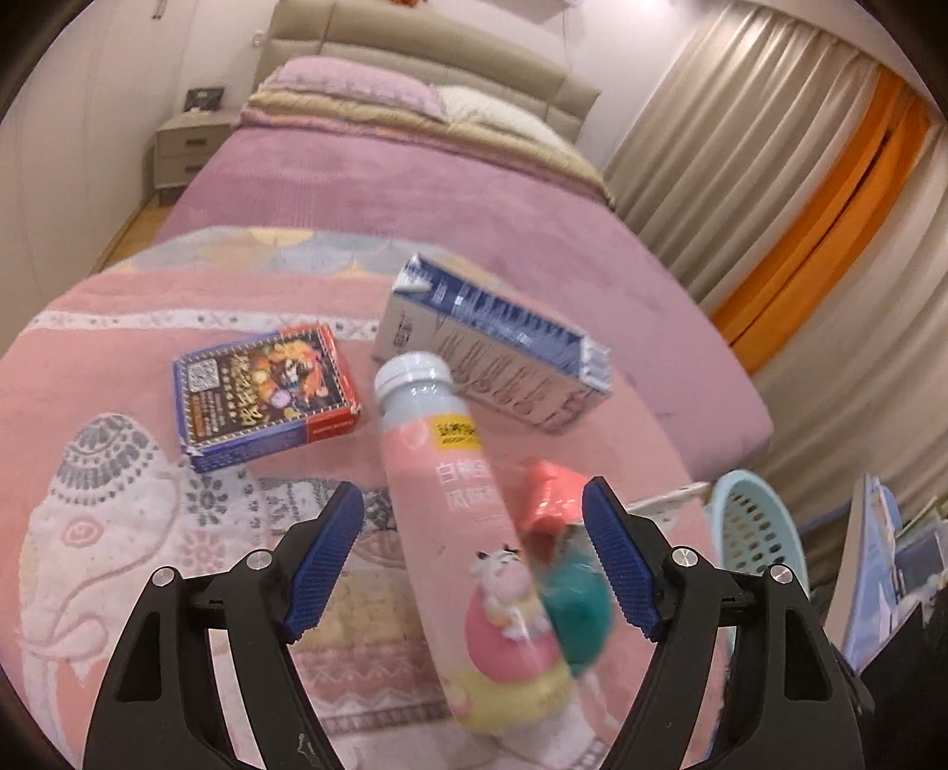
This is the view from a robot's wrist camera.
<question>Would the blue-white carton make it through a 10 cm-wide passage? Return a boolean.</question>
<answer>true</answer>
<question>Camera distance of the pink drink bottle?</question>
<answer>about 12.9 cm</answer>
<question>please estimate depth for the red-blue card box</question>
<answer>about 15.4 cm</answer>
